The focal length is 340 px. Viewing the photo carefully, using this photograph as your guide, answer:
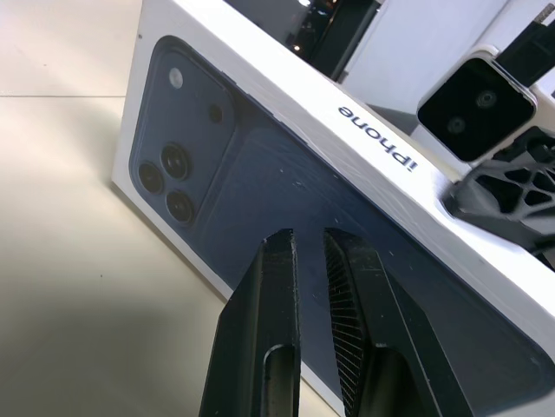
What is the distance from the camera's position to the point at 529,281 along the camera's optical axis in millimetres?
90

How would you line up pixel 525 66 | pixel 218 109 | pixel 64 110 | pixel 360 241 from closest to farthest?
pixel 360 241, pixel 218 109, pixel 525 66, pixel 64 110

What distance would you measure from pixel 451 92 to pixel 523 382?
13.2 centimetres

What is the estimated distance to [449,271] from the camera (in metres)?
0.10

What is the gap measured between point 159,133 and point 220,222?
0.147 feet

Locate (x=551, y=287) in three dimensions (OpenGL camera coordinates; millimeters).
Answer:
(75, -21, -92)

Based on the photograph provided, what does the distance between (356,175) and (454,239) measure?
3.2 cm

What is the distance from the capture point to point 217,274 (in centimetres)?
15.9

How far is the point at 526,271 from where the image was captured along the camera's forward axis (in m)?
0.09

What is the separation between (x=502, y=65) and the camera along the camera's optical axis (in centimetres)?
16.0

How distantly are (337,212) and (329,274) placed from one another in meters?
0.02

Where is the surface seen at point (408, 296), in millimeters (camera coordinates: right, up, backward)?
(27, -18, -69)

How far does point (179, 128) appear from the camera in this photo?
133mm

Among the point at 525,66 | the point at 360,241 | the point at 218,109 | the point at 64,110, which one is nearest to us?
the point at 360,241

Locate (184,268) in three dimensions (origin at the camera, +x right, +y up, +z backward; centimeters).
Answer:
(-4.5, -2.8, -16.6)

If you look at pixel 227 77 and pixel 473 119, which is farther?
pixel 473 119

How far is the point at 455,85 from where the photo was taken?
6.57 inches

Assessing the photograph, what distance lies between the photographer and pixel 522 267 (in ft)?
0.31

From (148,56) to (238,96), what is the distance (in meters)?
0.04

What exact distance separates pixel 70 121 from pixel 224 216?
0.469 ft

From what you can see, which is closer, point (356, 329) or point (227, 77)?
point (356, 329)

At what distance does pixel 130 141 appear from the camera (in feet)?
0.51

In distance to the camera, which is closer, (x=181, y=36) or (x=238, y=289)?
(x=238, y=289)
